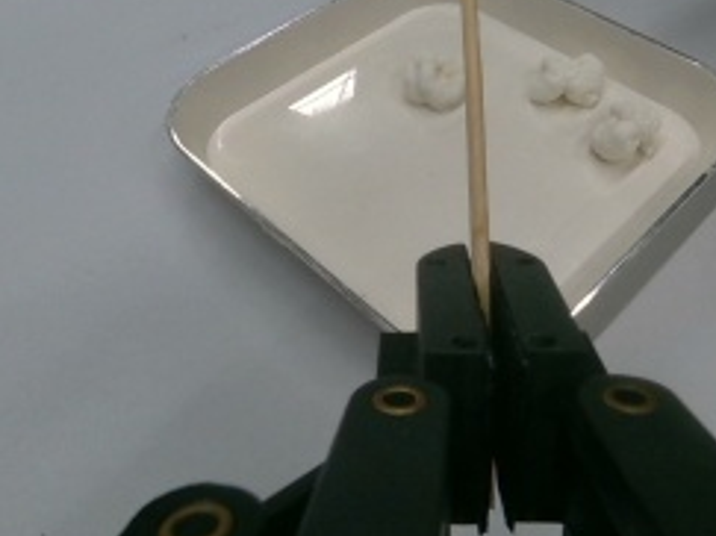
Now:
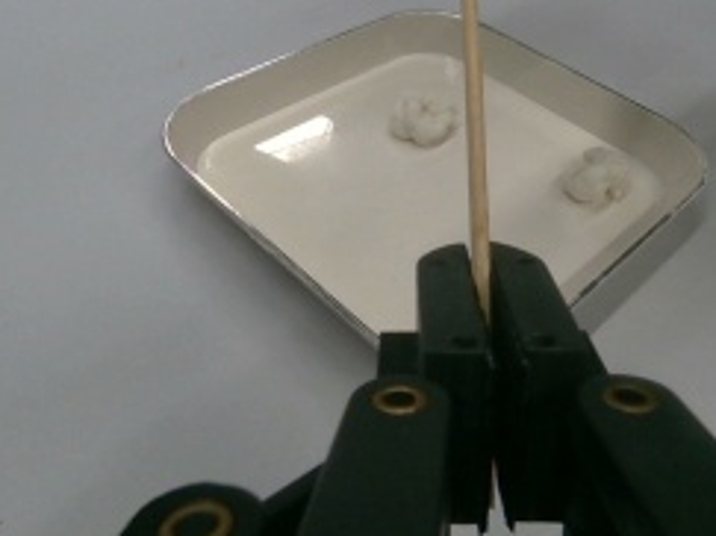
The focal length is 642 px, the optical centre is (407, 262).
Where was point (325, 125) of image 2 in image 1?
[335, 94]
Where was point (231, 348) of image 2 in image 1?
[250, 346]
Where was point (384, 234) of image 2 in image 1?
[401, 212]
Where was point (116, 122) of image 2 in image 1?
[121, 107]
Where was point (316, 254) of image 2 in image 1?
[332, 239]
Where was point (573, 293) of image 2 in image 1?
[597, 270]
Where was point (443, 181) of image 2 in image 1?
[461, 148]
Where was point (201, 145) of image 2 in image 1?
[209, 129]
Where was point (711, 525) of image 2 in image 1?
on the gripper
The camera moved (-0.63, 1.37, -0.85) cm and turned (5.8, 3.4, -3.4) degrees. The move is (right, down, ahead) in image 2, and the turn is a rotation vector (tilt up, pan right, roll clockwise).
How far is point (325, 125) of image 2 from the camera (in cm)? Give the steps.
In image 1: (335, 94)
Lens distortion: small
Without the rotation = (335, 94) rotated by (-5.8, -3.4, 3.4) degrees = (306, 156)
Parallax in y = 156 - 125 = 31 px
Pixels from centre = 156 - 262 = -106 px
Depth = (focal length * move down - pixels from centre * move ahead) / parallax = (642 * 1.37 - (-106) * (-0.85)) / 31 = (879.54 - 90.1) / 31 = 789.44 / 31 = 25.5 cm
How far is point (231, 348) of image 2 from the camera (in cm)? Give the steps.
In image 1: (250, 346)
Lens distortion: small
Without the rotation = (250, 346) rotated by (-5.8, -3.4, 3.4) degrees = (199, 404)
Parallax in y = 404 - 348 = 56 px
Pixels from centre = 404 - 262 = 142 px
Depth = (focal length * move down - pixels from centre * move ahead) / parallax = (642 * 1.37 - 142 * (-0.85)) / 56 = (879.54 - (-120.7)) / 56 = 1000.24 / 56 = 17.9 cm
